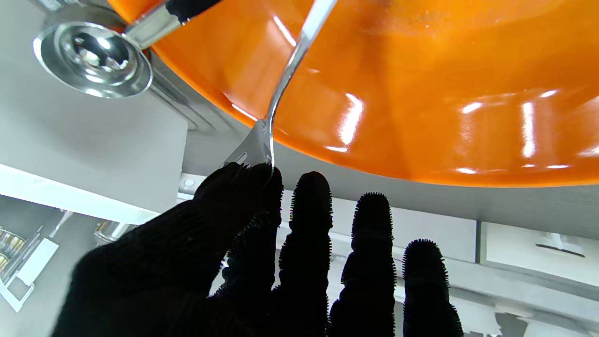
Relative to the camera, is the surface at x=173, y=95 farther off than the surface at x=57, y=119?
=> yes
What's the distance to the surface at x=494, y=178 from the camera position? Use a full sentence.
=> Relative to the camera, the surface at x=494, y=178 sits at a depth of 110 millimetres.
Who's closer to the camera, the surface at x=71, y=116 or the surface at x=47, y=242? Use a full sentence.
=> For the surface at x=71, y=116 versus the surface at x=47, y=242, closer to the camera is the surface at x=71, y=116.
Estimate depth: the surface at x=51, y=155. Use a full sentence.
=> The surface at x=51, y=155 appears at a camera distance of 129 millimetres.
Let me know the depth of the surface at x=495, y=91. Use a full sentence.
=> Measured from the camera, the surface at x=495, y=91 is 106 millimetres away.
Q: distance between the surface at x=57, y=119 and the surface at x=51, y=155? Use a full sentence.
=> A straight line from the surface at x=57, y=119 to the surface at x=51, y=155 would be 20 millimetres long.
